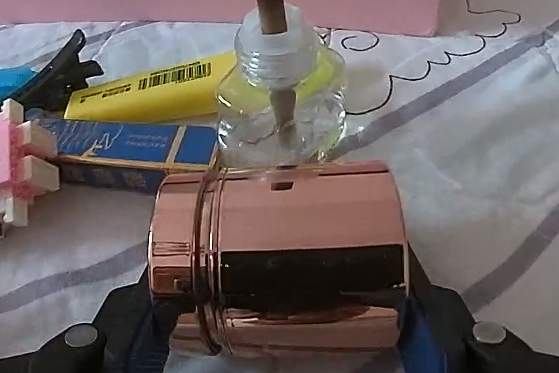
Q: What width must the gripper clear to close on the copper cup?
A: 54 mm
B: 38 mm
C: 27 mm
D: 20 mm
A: A
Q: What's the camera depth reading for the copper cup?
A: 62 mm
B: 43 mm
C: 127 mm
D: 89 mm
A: D
